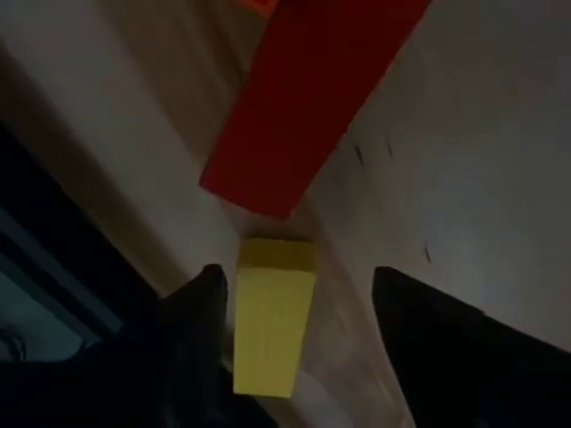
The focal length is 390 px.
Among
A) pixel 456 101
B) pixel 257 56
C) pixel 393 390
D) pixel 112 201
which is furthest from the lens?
pixel 393 390

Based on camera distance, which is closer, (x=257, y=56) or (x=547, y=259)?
(x=257, y=56)

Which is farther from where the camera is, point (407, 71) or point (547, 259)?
point (547, 259)

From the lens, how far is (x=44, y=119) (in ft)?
0.330

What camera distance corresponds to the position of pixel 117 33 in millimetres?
88

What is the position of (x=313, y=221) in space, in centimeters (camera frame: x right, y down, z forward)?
(0.8, 0.2, 11.9)

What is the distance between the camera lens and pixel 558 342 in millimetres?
151

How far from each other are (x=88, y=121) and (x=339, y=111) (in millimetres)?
67

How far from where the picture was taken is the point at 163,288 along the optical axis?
139 millimetres

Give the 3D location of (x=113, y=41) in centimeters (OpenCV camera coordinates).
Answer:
(-4.0, -4.1, 8.9)

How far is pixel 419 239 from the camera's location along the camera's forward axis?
12.2 centimetres

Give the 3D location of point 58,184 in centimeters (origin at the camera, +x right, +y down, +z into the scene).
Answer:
(-6.8, -0.9, 11.3)

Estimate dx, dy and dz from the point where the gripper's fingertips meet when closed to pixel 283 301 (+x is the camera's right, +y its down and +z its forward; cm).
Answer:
(-0.7, 0.7, 1.0)

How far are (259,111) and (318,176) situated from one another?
0.109 feet

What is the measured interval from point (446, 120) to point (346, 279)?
0.061 m

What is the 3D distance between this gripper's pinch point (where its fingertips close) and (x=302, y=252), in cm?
1.1

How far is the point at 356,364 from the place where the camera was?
0.536 feet

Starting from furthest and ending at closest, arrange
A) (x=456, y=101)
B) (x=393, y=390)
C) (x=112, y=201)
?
(x=393, y=390)
(x=112, y=201)
(x=456, y=101)

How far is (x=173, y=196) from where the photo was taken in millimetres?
115

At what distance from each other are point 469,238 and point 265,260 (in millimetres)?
64

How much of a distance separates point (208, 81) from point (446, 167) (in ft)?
0.219

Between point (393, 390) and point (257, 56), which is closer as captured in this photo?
point (257, 56)

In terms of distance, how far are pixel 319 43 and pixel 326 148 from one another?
0.022 metres

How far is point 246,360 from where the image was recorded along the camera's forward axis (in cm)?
13.8

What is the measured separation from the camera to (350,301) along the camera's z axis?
140 mm

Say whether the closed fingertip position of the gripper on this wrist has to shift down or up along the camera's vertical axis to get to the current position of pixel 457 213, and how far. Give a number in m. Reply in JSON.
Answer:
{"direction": "up", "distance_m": 0.020}

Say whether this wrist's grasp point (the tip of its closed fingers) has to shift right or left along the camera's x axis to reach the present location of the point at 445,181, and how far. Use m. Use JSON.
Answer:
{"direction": "right", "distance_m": 0.038}
